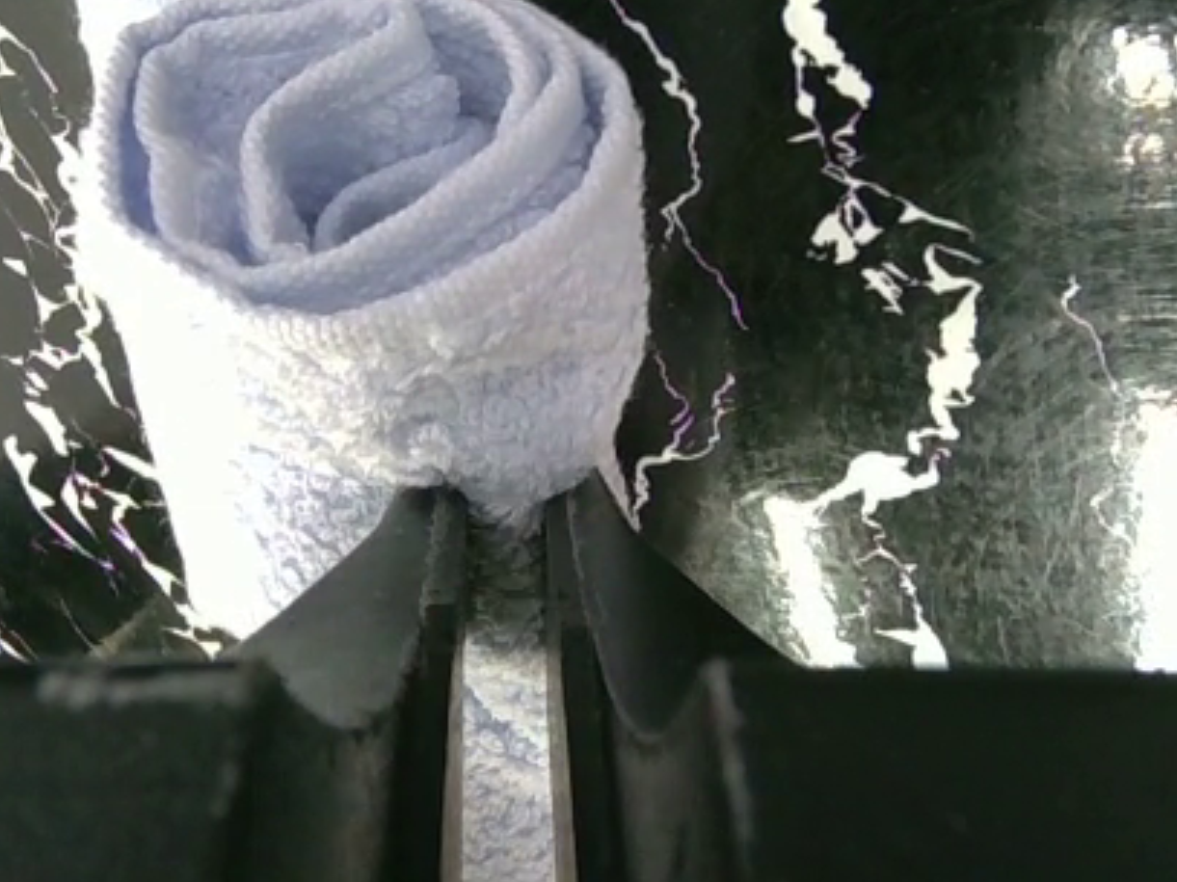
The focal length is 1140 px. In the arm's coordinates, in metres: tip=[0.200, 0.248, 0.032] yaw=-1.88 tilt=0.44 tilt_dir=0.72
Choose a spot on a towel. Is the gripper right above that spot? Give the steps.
Towel: pixel (360, 244)
Going straight down, the gripper lands at: (573, 360)
Error right in the picture ≈ -0.005 m
Error up in the picture ≈ 0.048 m
Picture right, in the arm's axes = (cos(yaw), sin(yaw)) = (cos(-1.88), sin(-1.88)) = (-0.304, -0.953)
Picture up, in the arm's axes = (-sin(yaw), cos(yaw)) = (0.953, -0.304)
Move = error right × picture right + error up × picture up = -0.005 × (-0.304, -0.953) + 0.048 × (0.953, -0.304) = (0.047, -0.010) m
New position = tip + move = (0.200, 0.248) + (0.047, -0.010) = (0.247, 0.238) m
Distance to move = √(0.047² + (-0.010)²) = 0.048 m
Lined up (within 0.02 m)? 0.048 ≥ 0.02, so no
